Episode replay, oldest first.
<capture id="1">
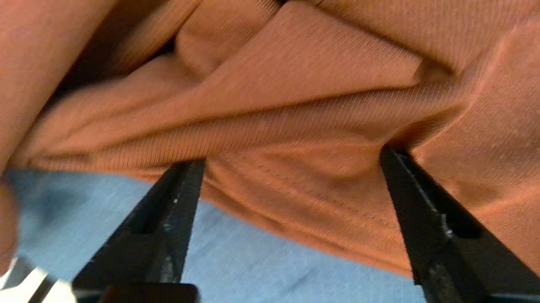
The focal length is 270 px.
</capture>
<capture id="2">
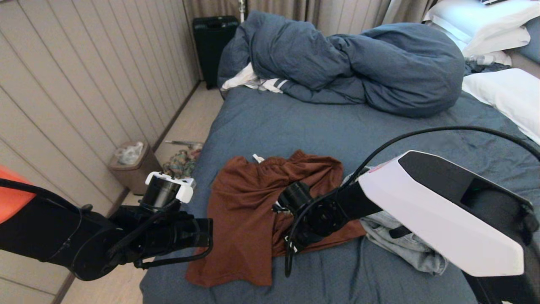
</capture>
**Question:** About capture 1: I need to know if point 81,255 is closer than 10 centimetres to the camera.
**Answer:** No.

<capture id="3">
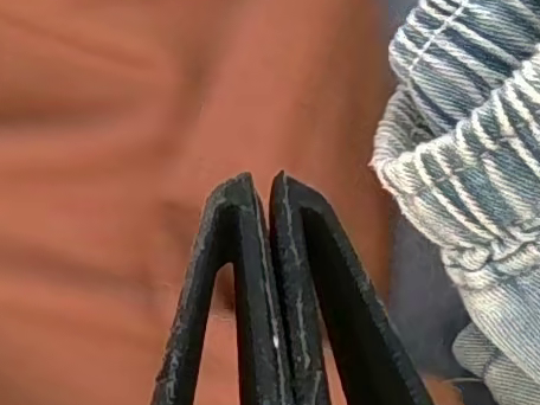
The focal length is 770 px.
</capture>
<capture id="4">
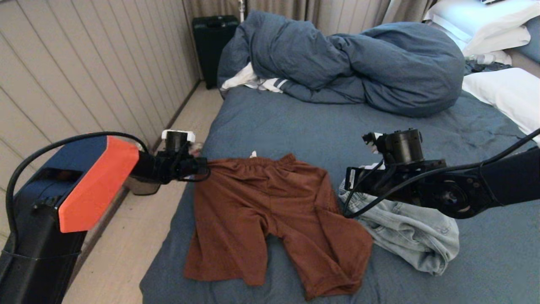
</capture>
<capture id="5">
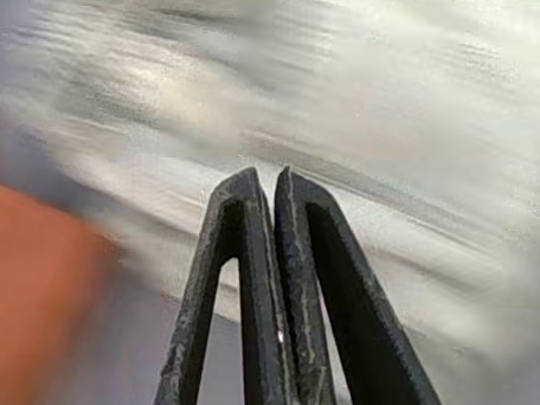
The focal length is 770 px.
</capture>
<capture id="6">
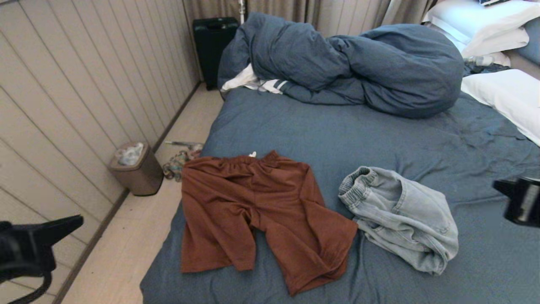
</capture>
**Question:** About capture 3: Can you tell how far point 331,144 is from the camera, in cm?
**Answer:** 27.0 centimetres.

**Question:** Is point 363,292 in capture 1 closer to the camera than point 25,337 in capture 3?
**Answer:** Yes.

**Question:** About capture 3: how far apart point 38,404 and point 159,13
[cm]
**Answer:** 15.6 centimetres.

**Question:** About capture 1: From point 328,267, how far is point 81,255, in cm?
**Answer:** 16.0 centimetres.

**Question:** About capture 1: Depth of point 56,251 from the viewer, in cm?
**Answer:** 17.7 centimetres.

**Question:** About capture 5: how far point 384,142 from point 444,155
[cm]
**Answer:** 3.4 centimetres.

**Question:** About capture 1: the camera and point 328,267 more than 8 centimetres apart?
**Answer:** Yes.

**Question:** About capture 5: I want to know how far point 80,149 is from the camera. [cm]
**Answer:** 45.3 centimetres.

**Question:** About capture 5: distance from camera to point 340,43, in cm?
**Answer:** 41.9 centimetres.

